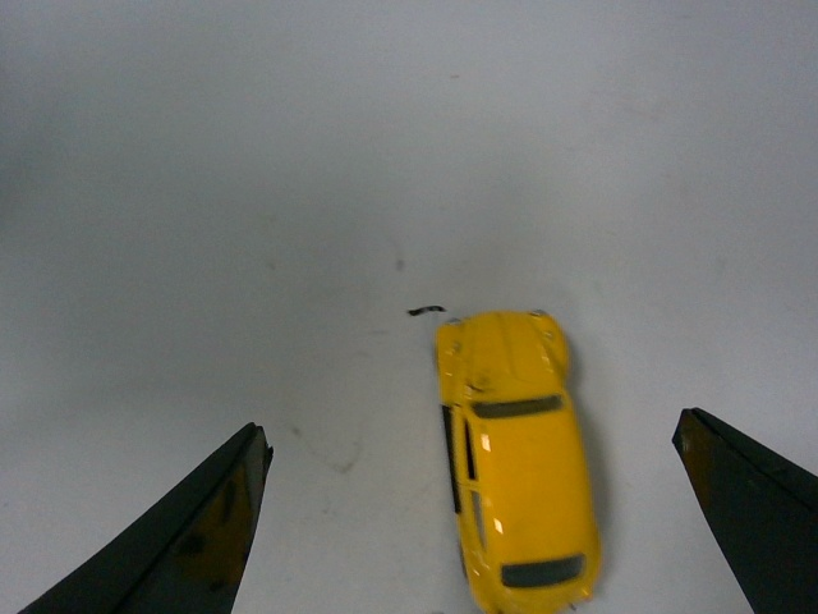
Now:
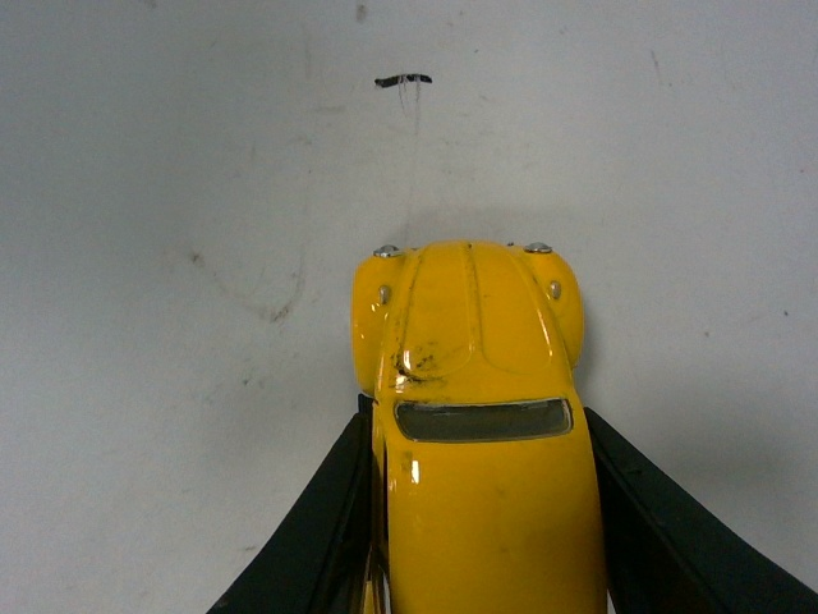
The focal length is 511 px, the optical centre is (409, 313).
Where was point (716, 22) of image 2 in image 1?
[592, 259]
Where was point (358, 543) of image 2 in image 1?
on the gripper
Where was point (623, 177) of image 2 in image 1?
hidden
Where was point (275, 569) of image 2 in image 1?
on the gripper
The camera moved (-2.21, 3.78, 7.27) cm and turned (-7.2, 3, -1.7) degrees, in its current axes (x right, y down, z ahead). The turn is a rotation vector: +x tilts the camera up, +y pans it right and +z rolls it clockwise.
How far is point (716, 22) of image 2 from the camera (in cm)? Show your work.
Match in image 1: (592, 259)
Lens distortion: small
Corrected for the turn = (592, 259) rotated by (7.2, -3, 1.7) degrees = (568, 200)
Disparity in y = 200 - 22 = 178 px
Pixels from centre = 200 - 313 = -113 px
Depth = (focal length × move down - pixels from centre × move ahead) / disparity = (511 × 3.78 - (-113) × 7.27) / 178 = (1931.58 - (-821.51)) / 178 = 2753.09 / 178 = 15.5 cm
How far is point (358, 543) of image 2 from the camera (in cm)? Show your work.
Match in image 1: it moves with the camera, so can't triangulate
Depth ≈ 7.6 cm
